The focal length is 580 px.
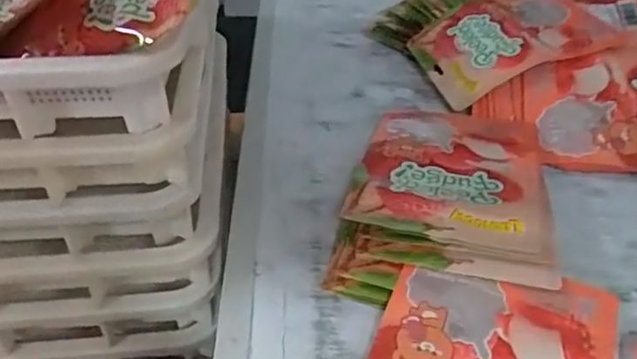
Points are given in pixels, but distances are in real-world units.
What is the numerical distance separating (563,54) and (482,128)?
140mm

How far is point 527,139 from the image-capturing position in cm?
59.4

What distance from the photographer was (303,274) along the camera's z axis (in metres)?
0.488

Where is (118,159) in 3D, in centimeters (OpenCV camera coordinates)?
(-15.5, -1.6, 44.7)

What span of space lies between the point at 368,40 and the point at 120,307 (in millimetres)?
504

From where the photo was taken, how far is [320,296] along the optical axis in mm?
464

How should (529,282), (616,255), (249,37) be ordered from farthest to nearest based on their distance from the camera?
(249,37)
(616,255)
(529,282)

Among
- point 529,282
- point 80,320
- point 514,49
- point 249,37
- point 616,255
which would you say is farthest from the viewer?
point 249,37

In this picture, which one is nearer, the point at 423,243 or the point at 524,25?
the point at 423,243

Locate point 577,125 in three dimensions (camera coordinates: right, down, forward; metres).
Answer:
(0.265, -0.055, 0.596)

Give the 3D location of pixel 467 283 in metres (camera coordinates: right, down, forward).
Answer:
(0.113, 0.079, 0.441)

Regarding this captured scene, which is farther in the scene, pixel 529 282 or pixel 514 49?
pixel 514 49

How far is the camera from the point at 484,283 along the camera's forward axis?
439mm

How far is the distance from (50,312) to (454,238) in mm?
382

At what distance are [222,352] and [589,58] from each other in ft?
1.655

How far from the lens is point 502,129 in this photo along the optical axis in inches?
23.91

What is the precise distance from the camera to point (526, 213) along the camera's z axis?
478mm

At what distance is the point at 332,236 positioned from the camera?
0.515 m

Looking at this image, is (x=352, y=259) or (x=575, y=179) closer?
(x=352, y=259)

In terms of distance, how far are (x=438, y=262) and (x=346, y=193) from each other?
4.23 inches

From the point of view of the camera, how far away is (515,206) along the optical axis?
48.4cm

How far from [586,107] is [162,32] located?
0.442 m

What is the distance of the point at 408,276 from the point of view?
1.467 ft
